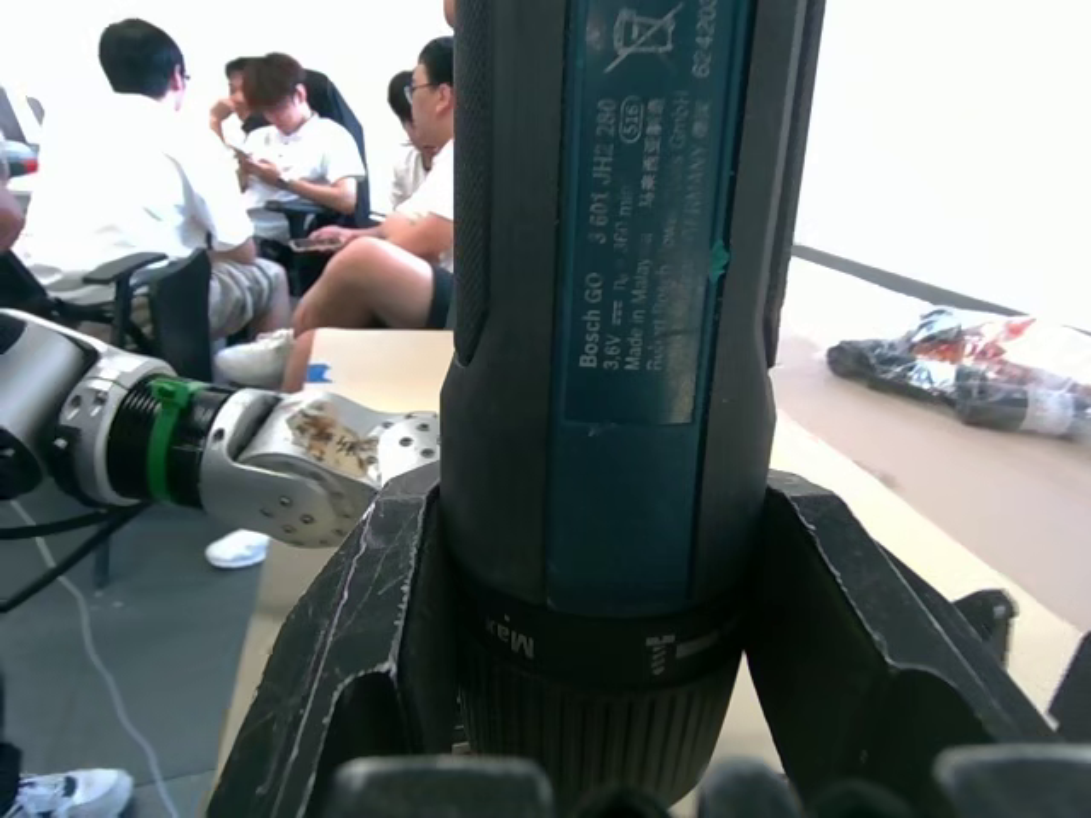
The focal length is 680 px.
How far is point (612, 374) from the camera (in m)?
0.062
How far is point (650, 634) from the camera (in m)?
0.069
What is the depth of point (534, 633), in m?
0.070
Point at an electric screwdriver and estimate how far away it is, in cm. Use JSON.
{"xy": [631, 140], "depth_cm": 5.8}
